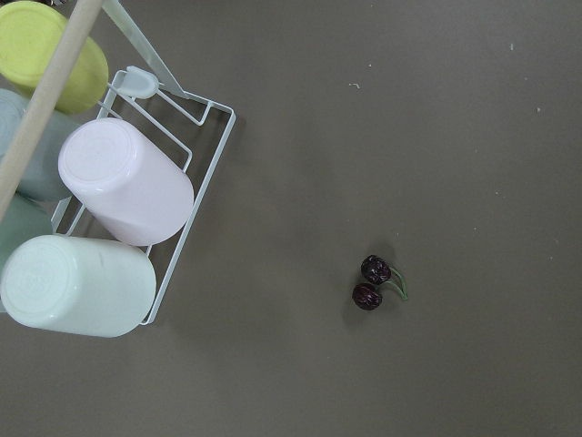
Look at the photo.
Operator: 3 cm of clearance, enough for the cup at column 130, row 186?
Robot: no
Operator: longest dimension the cup at column 130, row 186
Answer in centimetres.
Robot: 10.0
Operator: How far from the camera would you say the cup at column 130, row 186 is (centimetres)?
Robot: 27.0
